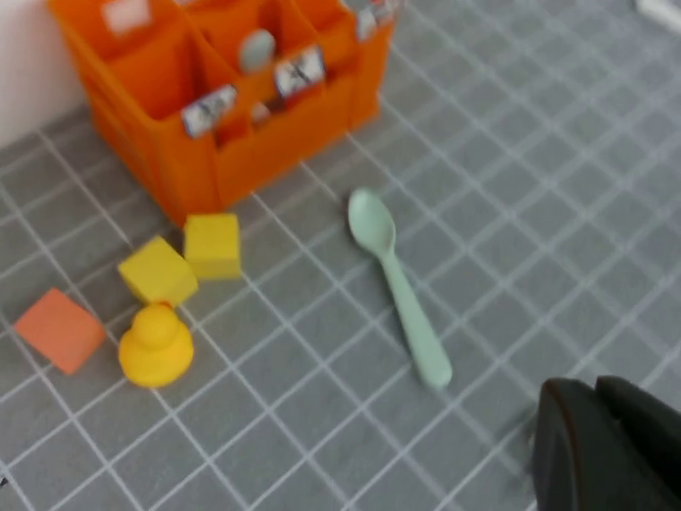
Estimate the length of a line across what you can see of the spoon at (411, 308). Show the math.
Physical size ≈ 16.7 cm
Opposite edges: (355, 191), (447, 383)
Size in pixels = √((447 − 355)² + (383 − 191)²) = 213 px
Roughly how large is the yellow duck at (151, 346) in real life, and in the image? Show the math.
Physical size ≈ 4.8 cm
Opposite edges: (133, 323), (177, 378)
Size in pixels = √((177 − 133)² + (378 − 323)²) = 70 px
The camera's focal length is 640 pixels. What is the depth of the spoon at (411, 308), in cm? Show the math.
Depth = focal length × physical size ÷ size in pixels = 640 × 16.7 ÷ 213 = 50.2 cm
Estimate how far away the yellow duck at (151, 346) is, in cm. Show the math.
Depth = focal length × physical size ÷ size in pixels = 640 × 4.8 ÷ 70 = 43.9 cm
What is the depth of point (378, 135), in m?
0.56
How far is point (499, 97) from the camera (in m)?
0.59
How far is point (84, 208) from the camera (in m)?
0.51
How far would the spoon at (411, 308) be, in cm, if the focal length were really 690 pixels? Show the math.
Depth = focal length × physical size ÷ size in pixels = 690 × 16.7 ÷ 213 = 54.1 cm
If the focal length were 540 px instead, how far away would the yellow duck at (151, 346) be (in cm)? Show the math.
Depth = focal length × physical size ÷ size in pixels = 540 × 4.8 ÷ 70 = 37.0 cm
